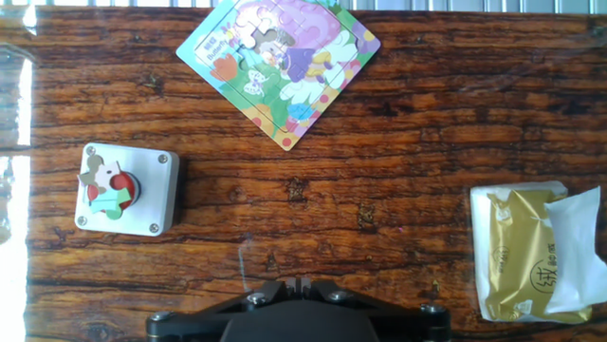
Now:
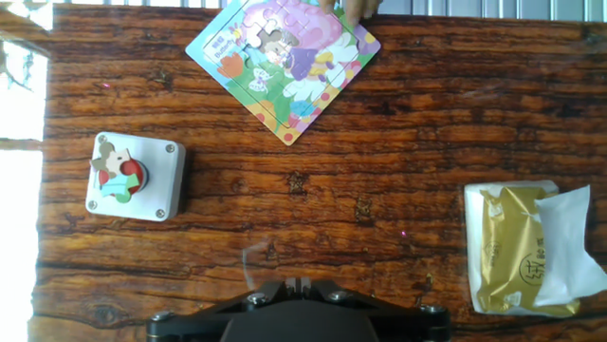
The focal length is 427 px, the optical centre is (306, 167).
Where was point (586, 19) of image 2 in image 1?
[592, 11]
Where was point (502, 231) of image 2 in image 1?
[510, 236]
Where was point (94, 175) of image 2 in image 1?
[83, 190]
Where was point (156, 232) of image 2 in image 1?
[150, 245]
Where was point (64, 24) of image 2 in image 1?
[47, 27]
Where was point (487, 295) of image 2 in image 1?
[497, 304]
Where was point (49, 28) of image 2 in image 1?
[34, 31]
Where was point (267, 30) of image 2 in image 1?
[262, 30]
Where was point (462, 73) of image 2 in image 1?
[465, 71]
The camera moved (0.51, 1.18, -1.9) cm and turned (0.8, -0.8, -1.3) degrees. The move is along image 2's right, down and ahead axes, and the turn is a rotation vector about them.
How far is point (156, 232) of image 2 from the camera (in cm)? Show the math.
Same point in image 1: (150, 245)
Lens distortion: small
Corrected for the turn = (150, 245) rotated by (-0.8, 0.8, 1.3) degrees = (155, 247)
Shift in y = 247 − 232 = 15 px
Pixels from centre = 247 − 167 = 80 px
Depth = (focal length × move down − pixels from centre × move ahead) ÷ shift = (427 × 1.18 − 80 × (-1.9)) ÷ 15 = (503.86 − (-152)) ÷ 15 = 655.86 ÷ 15 = 43.7 cm
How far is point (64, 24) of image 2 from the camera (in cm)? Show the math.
Same point in image 1: (47, 27)
Lens distortion: small
Corrected for the turn = (47, 27) rotated by (-0.8, 0.8, 1.3) degrees = (59, 29)
Shift in x = 59 − 64 = -5 px, too small to triangulate
Depth by eye ≈ 44.3 cm
